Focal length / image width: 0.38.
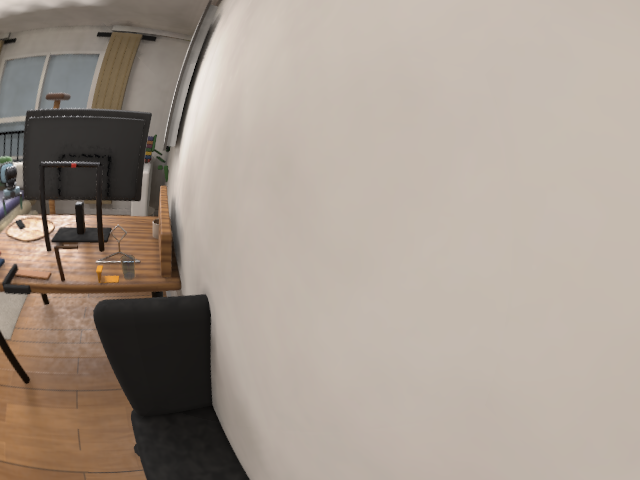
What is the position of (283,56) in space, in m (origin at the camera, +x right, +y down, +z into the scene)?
(-0.049, -0.247, 0.262)

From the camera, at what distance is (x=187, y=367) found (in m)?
0.535

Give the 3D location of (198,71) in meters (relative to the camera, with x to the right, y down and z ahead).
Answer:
(-0.758, -1.052, 1.138)

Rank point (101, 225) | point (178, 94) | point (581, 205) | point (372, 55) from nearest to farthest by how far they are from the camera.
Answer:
point (581, 205) → point (372, 55) → point (101, 225) → point (178, 94)

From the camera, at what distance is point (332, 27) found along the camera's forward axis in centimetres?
18.5

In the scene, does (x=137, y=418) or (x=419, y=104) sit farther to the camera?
(x=137, y=418)

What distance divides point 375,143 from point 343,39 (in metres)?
0.125

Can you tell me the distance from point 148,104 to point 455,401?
379.2 cm

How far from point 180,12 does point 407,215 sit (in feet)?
10.381

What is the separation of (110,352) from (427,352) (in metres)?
0.645

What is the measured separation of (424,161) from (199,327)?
0.574m

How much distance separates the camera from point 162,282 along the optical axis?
0.911m

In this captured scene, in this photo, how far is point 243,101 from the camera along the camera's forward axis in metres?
0.367

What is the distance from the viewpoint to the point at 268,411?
295 mm

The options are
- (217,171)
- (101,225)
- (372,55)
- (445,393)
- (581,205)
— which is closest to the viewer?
(581,205)

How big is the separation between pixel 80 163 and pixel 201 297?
94.1cm

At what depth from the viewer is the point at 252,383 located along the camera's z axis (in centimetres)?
33.3

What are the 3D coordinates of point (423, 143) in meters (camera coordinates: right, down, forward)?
(0.060, -0.056, 0.126)

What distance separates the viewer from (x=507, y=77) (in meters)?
0.080

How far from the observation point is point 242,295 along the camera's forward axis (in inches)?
13.46

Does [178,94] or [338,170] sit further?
[178,94]

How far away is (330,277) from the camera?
0.625 ft

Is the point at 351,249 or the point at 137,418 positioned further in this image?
the point at 137,418
